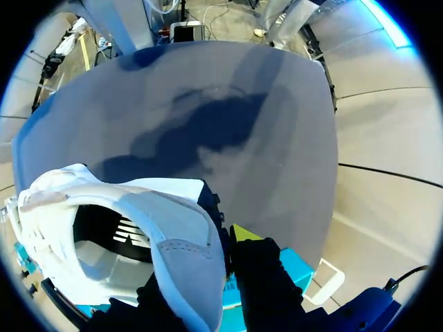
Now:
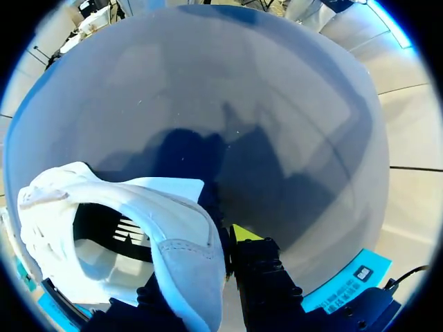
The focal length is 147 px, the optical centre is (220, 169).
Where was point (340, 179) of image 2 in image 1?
[211, 179]
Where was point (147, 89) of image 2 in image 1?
[96, 132]
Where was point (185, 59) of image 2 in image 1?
[110, 113]
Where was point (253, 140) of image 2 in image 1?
[136, 156]
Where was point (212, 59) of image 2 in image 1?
[121, 111]
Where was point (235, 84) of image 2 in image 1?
[130, 126]
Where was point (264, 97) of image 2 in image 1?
[144, 130]
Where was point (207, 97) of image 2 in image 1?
[117, 136]
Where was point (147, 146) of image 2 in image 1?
[97, 160]
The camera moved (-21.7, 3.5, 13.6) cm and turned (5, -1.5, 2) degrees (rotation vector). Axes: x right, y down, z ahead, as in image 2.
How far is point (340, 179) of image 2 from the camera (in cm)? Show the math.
Same point in image 1: (211, 179)
Lens distortion: too large to triangulate
Estimated depth ≈ 18.9 cm
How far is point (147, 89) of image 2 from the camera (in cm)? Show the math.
Same point in image 1: (96, 132)
Lens distortion: too large to triangulate
Estimated depth ≈ 13.5 cm
